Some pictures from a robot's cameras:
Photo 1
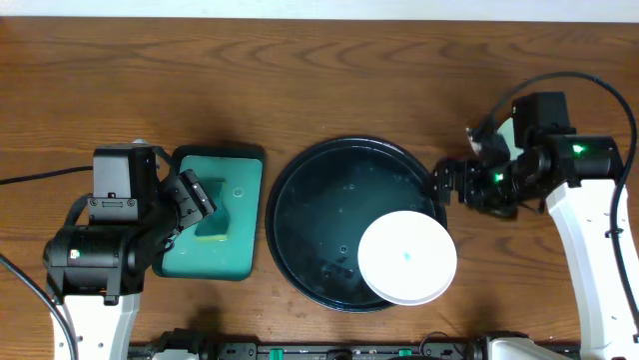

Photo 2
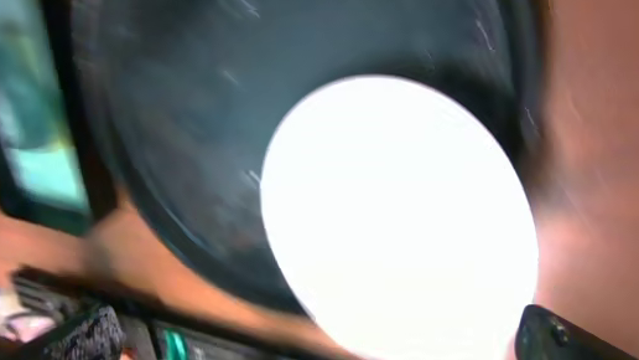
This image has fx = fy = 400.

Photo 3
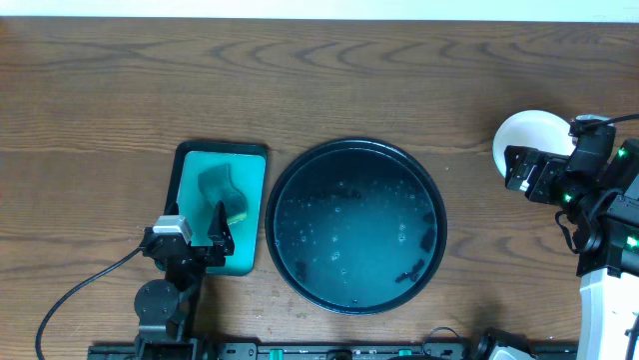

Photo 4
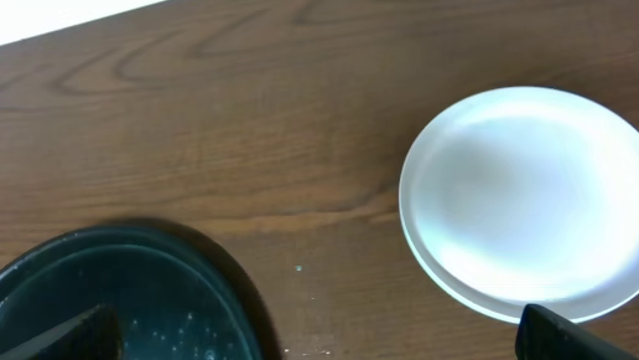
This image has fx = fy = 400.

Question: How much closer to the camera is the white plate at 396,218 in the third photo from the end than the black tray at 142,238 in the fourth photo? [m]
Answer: 0.099

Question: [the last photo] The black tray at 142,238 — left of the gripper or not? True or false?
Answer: True

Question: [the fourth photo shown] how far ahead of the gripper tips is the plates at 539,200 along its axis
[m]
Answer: 0.216

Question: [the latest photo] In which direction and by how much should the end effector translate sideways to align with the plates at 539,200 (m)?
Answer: right by 0.179

